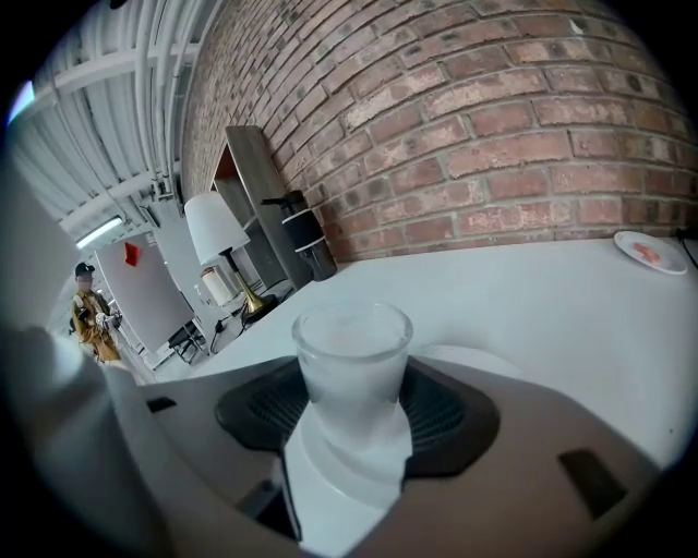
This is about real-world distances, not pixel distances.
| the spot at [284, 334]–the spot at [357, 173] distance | 14.9 inches |
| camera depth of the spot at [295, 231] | 15.4 inches |
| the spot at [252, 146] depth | 16.0 inches |
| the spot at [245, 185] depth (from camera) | 15.7 inches |
